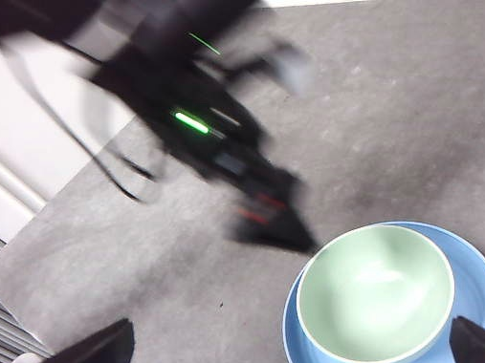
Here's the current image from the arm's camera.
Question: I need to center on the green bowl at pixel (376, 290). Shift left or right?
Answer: right

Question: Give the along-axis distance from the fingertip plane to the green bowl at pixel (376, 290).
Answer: 271 millimeters

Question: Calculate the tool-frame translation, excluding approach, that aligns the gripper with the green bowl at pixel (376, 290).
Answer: 83 millimeters to the right, 140 millimeters down

